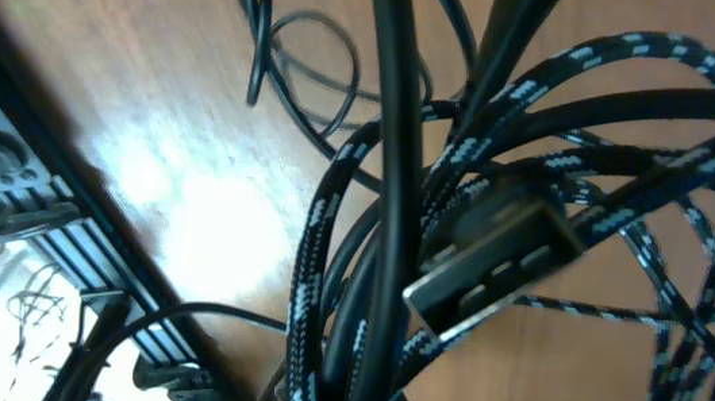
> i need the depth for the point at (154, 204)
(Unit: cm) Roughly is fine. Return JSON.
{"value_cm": 35}
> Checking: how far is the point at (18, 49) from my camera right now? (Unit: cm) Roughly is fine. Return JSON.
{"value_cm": 27}
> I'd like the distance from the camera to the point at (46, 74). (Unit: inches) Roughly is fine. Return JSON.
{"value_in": 11}
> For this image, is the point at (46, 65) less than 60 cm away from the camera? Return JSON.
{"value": true}
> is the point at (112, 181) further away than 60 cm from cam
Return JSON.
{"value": false}
